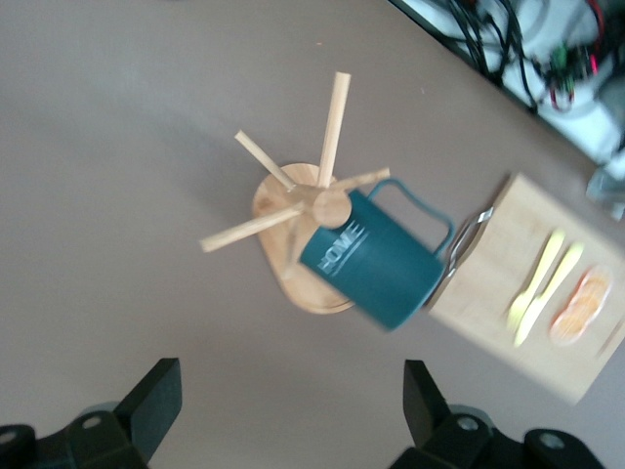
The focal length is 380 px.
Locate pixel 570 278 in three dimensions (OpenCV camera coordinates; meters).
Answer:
(0.398, 0.063, 0.586)

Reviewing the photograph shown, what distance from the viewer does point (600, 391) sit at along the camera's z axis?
65.6 centimetres

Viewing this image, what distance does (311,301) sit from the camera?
538 mm

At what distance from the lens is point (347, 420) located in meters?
0.587

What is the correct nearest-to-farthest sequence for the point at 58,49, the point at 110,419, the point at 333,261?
the point at 110,419, the point at 333,261, the point at 58,49

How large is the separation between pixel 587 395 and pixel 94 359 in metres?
0.796

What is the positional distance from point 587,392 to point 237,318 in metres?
0.613

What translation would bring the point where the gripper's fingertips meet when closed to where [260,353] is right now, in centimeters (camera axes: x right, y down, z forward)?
(-7.0, 10.4, 38.4)

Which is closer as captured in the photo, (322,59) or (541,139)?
(322,59)

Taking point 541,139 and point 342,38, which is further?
point 541,139

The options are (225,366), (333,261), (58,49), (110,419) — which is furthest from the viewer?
(225,366)

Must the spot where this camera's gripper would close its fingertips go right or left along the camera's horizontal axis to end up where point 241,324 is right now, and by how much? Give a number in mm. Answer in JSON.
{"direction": "left", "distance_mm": 95}

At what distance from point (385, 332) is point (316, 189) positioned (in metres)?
0.383

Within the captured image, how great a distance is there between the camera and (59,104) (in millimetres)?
456

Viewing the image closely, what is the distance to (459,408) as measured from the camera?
1.993ft

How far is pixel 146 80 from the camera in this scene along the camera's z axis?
1.534 feet

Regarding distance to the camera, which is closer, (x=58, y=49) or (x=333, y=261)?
(x=333, y=261)

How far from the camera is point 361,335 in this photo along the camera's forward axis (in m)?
0.568

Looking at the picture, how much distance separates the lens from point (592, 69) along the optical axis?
0.538 metres

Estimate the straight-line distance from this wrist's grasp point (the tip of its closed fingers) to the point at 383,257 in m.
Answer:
0.146

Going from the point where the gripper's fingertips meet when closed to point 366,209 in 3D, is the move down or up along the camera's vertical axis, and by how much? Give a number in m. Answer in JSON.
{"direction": "up", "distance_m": 0.085}

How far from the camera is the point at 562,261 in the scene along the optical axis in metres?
0.576

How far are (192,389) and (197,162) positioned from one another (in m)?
0.320

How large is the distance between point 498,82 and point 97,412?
60.6 centimetres

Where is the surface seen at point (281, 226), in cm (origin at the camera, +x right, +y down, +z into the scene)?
(-4.6, -1.7, 51.4)

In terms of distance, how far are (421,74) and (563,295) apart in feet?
1.327

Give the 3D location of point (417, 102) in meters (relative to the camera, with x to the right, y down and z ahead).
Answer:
(0.142, -0.190, 0.525)
